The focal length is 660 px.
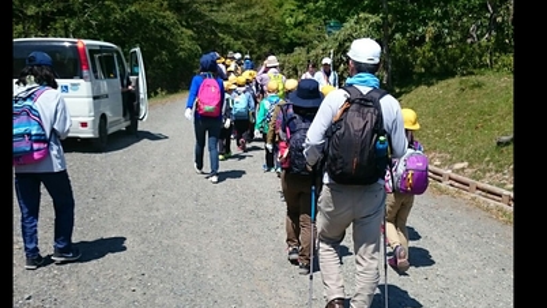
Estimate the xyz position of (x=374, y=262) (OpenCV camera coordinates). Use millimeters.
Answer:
(646, 688, 4245)

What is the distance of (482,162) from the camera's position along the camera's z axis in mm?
10241

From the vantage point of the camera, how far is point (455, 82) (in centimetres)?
1745

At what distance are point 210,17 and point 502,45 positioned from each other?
68.6 ft

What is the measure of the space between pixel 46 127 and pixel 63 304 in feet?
4.54

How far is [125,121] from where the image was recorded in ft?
44.8

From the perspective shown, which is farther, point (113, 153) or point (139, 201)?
point (113, 153)

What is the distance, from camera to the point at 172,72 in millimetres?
31938

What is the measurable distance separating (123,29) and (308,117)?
19.3m

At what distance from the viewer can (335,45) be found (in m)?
21.9

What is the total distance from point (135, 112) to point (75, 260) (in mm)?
8687

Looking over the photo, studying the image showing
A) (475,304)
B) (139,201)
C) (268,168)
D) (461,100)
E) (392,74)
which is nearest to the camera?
(475,304)

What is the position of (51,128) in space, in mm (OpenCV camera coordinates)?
(-1785, -202, 5240)

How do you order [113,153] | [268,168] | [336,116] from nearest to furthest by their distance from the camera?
[336,116]
[268,168]
[113,153]

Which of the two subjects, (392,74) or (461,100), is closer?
(461,100)

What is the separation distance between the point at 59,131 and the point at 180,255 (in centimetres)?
156

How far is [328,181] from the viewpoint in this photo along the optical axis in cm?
417

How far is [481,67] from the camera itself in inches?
736

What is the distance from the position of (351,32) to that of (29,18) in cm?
993

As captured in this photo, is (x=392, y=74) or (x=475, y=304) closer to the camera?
(x=475, y=304)

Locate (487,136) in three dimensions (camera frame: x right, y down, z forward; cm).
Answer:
(372, -30, 1146)

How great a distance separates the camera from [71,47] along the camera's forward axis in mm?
10748

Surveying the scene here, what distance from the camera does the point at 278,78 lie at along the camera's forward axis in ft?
32.8
